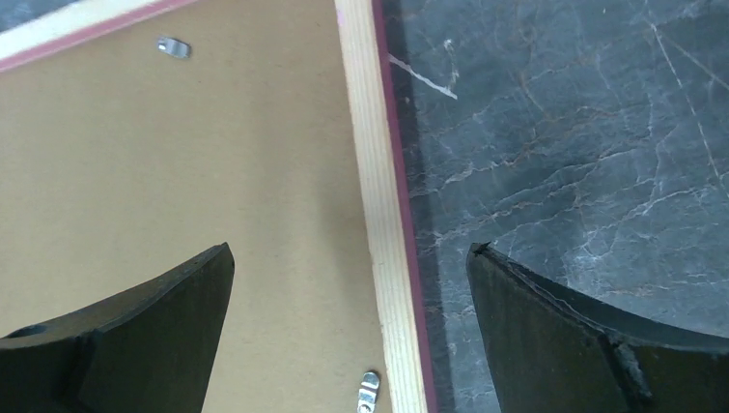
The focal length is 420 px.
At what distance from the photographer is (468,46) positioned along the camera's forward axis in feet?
0.579

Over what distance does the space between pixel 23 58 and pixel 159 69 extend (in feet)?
0.358

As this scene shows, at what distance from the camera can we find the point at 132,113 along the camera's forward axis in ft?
0.769

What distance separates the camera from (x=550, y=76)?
0.168 meters

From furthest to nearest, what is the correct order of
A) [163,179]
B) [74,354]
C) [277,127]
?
[163,179] → [277,127] → [74,354]

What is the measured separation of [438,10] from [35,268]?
29.3 centimetres

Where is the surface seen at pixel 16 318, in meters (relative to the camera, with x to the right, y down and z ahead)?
(-0.238, 0.077, 0.276)

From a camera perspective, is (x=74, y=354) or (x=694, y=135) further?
(x=694, y=135)

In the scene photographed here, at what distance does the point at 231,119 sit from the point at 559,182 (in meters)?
0.158

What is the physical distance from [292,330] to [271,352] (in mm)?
18

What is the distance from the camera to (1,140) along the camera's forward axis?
271 millimetres

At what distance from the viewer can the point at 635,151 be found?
16.0 centimetres

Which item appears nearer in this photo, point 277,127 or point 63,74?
point 277,127

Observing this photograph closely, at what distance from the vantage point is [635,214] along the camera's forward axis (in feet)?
0.530

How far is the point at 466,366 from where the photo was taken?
0.185 metres

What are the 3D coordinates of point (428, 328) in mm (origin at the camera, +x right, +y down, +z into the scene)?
(29, 55, 189)

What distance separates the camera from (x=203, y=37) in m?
0.216

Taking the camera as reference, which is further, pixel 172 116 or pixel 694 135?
pixel 172 116

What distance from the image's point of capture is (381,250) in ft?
0.615

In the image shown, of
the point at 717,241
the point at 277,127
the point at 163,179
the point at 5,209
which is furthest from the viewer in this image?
the point at 5,209

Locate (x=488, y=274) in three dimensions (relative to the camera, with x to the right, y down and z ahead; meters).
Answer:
(0.038, 0.021, 0.129)

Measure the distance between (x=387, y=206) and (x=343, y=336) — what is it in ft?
0.224

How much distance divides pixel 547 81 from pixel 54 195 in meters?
0.288
